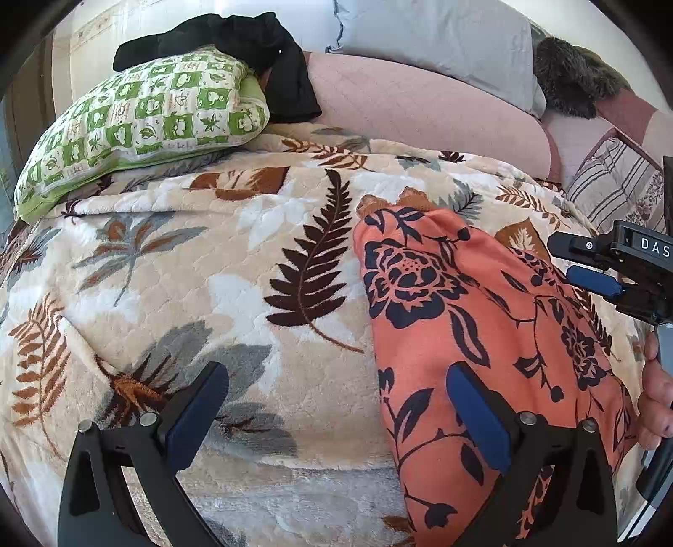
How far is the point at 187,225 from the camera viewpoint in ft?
0.79

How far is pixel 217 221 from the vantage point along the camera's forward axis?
0.25m

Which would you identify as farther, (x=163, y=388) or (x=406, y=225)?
(x=406, y=225)

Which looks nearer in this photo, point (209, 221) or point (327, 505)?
point (327, 505)

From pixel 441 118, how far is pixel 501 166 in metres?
0.18

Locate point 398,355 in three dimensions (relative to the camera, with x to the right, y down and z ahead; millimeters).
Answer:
(33, 35, 129)

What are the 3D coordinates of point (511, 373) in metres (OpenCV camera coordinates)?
(0.094, 0.045, 0.109)

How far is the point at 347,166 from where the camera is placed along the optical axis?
0.37 meters

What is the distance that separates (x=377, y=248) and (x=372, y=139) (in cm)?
35.3

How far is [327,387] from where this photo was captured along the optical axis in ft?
0.51

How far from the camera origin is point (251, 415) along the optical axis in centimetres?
13.7

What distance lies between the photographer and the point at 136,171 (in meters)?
0.29

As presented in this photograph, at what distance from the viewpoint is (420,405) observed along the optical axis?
0.11 meters

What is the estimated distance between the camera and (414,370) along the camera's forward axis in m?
0.12

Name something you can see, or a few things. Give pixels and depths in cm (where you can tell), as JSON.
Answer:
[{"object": "orange floral garment", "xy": [475, 336], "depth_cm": 12.2}, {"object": "black cloth", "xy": [236, 38]}, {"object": "leaf-print blanket", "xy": [202, 294], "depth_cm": 18.7}, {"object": "green checked pillow", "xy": [142, 122], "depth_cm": 22.3}]

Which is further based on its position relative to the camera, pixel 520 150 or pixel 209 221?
pixel 520 150

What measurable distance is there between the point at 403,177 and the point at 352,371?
27.8cm
